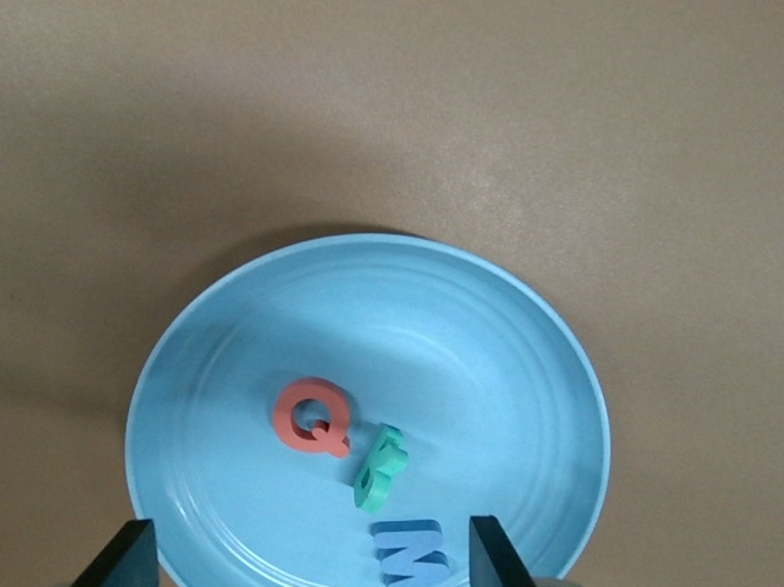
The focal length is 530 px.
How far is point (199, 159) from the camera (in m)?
0.21
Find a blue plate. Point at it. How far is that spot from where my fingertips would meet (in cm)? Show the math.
Where the fingertips would meet: pixel (314, 524), depth ≈ 16.4 cm
Blue plate: pixel (445, 350), depth ≈ 22.2 cm
Forward = object depth - fingertip depth = 22.2 - 16.4 = 5.8 cm
Right of the fingertips ≈ 5.1 cm
Down from the fingertips ≈ -5.2 cm
Total distance = √(forward² + right² + down²) = √(5.8² + 5.1² + (-5.2)²) = 9.3 cm
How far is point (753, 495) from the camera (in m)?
0.24
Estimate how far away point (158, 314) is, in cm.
22.3
